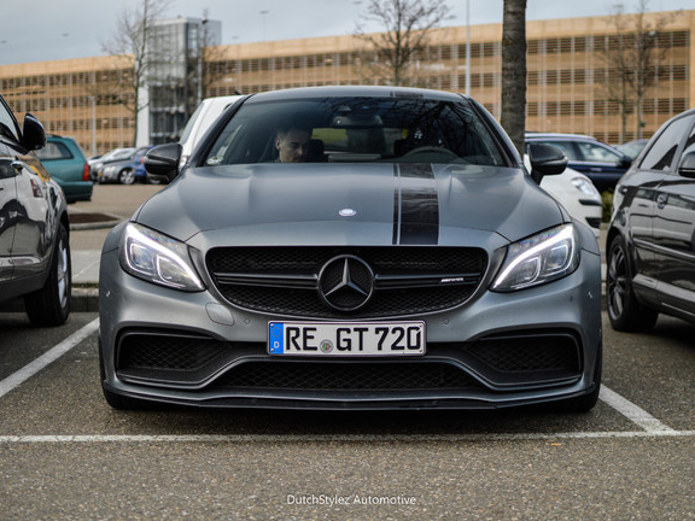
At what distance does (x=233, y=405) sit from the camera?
13.9ft

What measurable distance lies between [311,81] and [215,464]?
7642 cm

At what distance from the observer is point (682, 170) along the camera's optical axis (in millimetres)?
6095

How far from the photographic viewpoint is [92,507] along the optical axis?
348cm

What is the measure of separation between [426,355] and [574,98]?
66759 mm

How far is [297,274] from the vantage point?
423 cm

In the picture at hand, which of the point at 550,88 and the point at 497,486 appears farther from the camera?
the point at 550,88

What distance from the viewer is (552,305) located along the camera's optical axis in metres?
4.29

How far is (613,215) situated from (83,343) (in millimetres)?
3798

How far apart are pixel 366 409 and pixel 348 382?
0.14m

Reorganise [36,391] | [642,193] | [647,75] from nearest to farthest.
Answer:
1. [36,391]
2. [642,193]
3. [647,75]

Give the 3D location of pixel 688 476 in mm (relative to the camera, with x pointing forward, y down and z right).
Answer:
(3832, 764, 1203)

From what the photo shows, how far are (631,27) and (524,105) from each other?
54276 millimetres

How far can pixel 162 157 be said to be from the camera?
5648 mm

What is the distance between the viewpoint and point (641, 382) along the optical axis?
5718 mm

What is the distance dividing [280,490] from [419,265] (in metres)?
1.08

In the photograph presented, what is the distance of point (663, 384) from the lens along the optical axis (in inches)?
224

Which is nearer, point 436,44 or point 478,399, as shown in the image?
point 478,399

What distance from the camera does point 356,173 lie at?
5.03m

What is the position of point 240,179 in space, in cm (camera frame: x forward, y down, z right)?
(500, -37, -49)

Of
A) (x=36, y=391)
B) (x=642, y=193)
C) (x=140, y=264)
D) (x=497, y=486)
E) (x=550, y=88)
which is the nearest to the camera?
(x=497, y=486)

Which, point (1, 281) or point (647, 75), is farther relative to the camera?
point (647, 75)

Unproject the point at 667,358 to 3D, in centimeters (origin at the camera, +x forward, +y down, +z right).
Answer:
(653, 59, 193)
